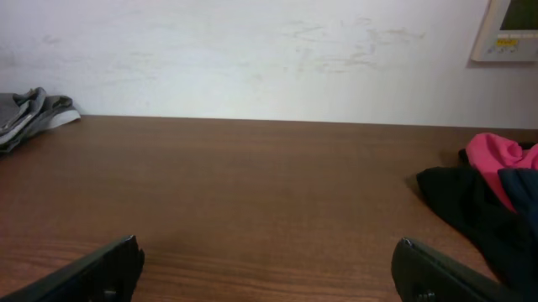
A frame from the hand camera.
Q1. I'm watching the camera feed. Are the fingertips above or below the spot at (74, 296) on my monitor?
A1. above

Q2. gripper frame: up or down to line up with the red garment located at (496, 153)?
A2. down

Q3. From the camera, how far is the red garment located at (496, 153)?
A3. about 39.3 centimeters

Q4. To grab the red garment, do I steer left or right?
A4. right

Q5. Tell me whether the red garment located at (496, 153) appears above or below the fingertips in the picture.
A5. above

